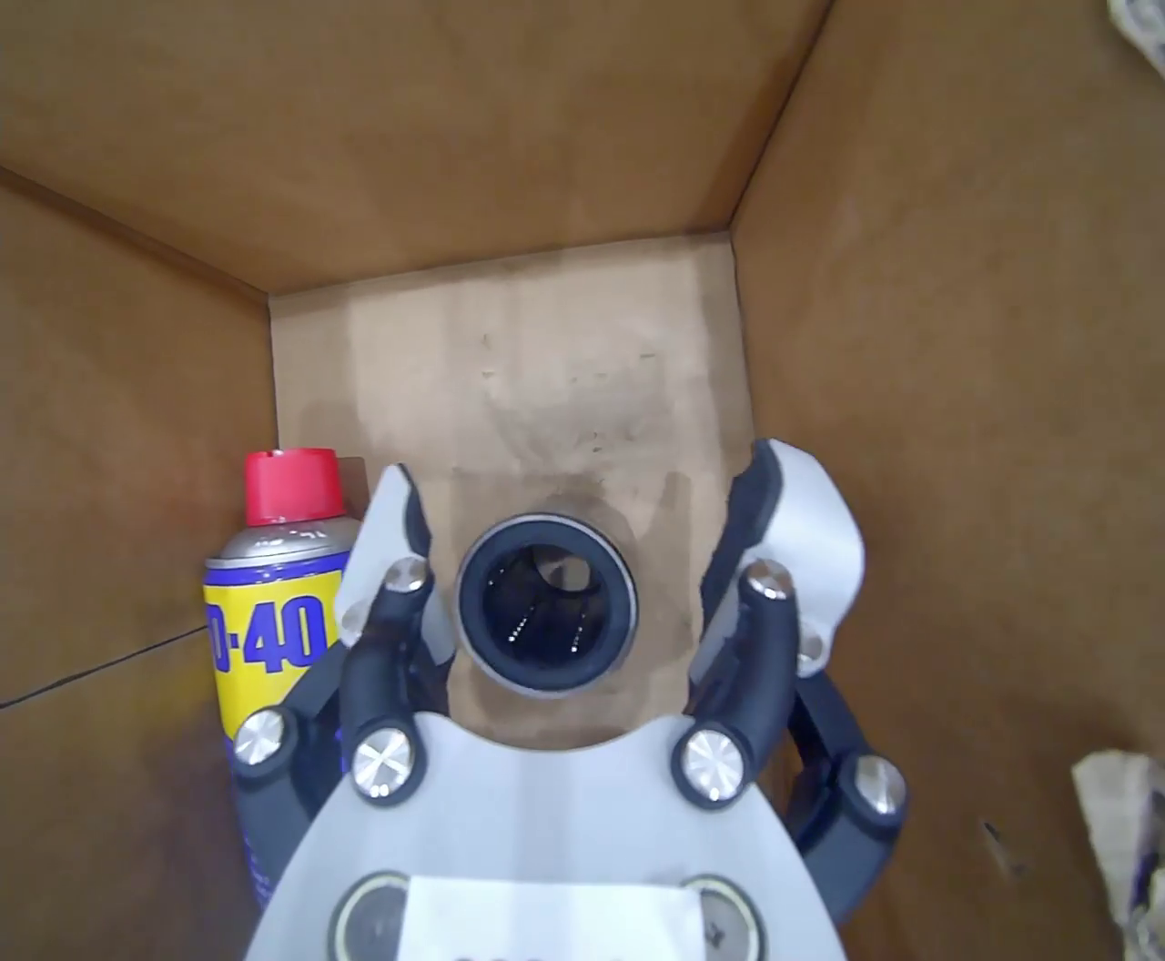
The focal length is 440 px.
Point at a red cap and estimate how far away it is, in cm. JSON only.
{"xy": [288, 487], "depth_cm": 15.2}
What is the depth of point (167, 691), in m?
0.14
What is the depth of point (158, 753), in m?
0.13
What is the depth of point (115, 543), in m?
0.13
